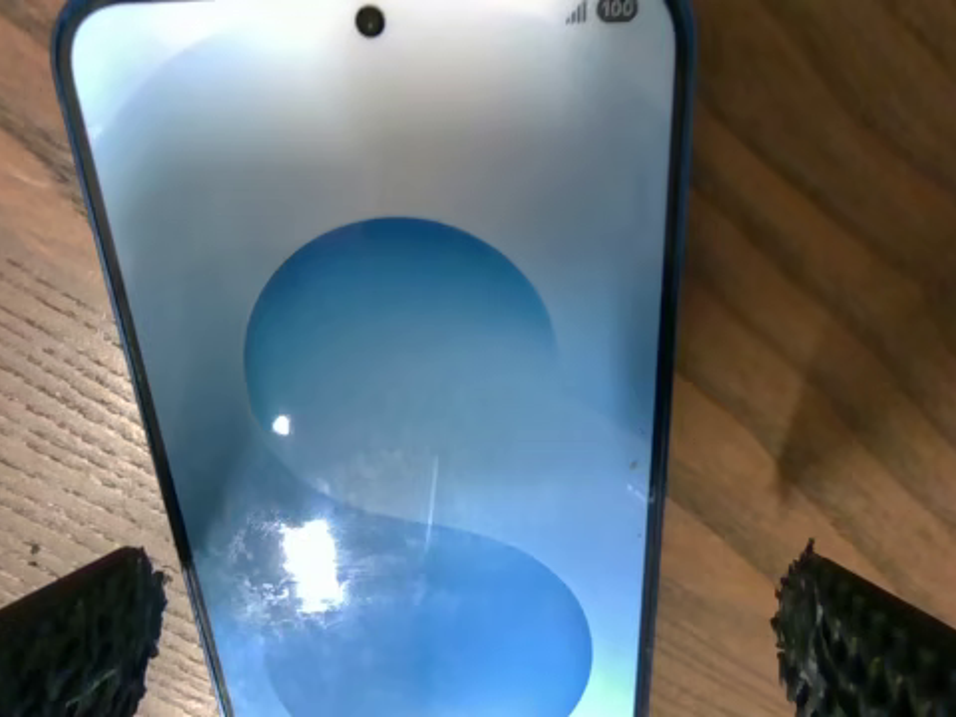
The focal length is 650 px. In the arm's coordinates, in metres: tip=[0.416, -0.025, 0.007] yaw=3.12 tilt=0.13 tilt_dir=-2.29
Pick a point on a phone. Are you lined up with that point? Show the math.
Phone: pixel (383, 176)
Where the gripper would land: (466, 569)
Offset right in the image: about -0.010 m
Offset up in the image: about 0.059 m
Image right, in the arm's axes = (cos(yaw), sin(yaw)) = (cos(3.12), sin(3.12)) = (-1.000, 0.022)
Image up, in the arm's axes = (-sin(yaw), cos(yaw)) = (-0.022, -1.000)
Move = offset right * image right + offset up * image up = -0.010 * (-1.000, 0.022) + 0.059 * (-0.022, -1.000) = (0.009, -0.059) m
New position = tip + move = (0.416, -0.025) + (0.009, -0.059) = (0.425, -0.084) m
Distance to move = sqrt(0.009^2 + (-0.059)^2) = 0.060 m
Lined up (within 0.02 m)? 0.060 >= 0.02, so no
